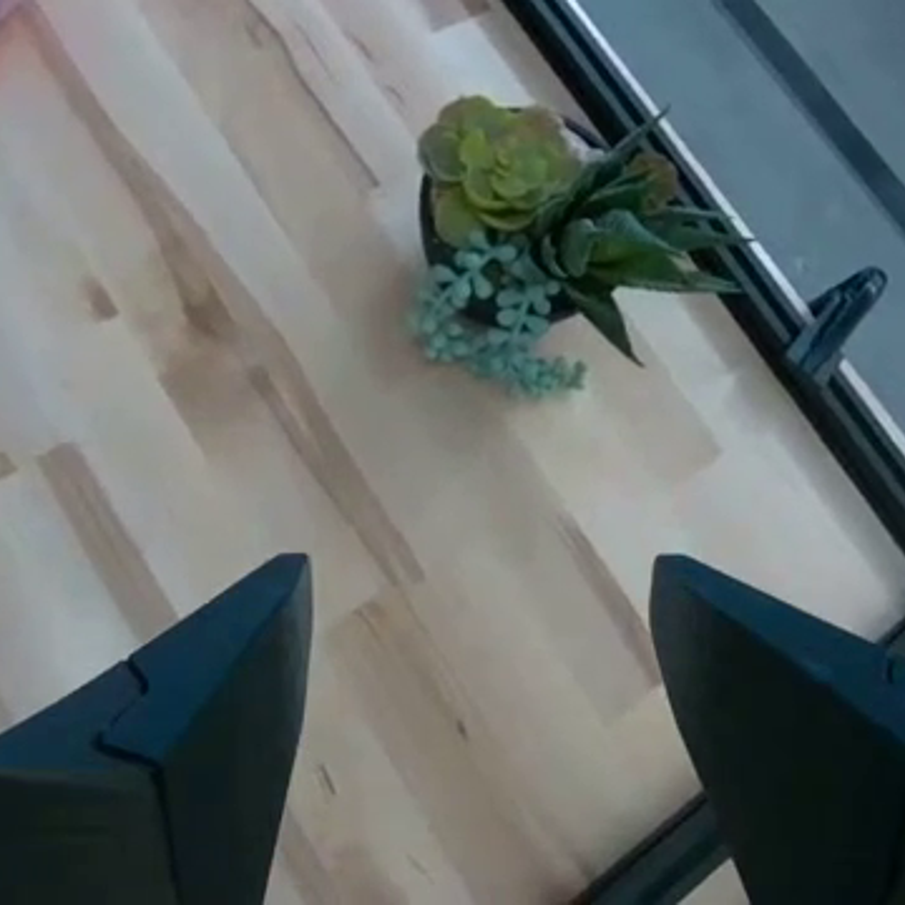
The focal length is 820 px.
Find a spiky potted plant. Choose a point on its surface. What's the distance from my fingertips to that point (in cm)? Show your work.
Where the fingertips would meet: pixel (505, 593), depth ≈ 10.9 cm
Spiky potted plant: pixel (556, 224), depth ≈ 33.4 cm
Forward = object depth − fingertip depth = 33.4 − 10.9 = 22.5 cm
Right of the fingertips ≈ 4.3 cm
Down from the fingertips ≈ -11.2 cm
Total distance = √(forward² + right² + down²) = √(22.5² + 4.3² + (-11.2)²) = 25.5 cm
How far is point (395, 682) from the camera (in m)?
0.355
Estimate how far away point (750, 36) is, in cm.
171.1
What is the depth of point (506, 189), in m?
0.341
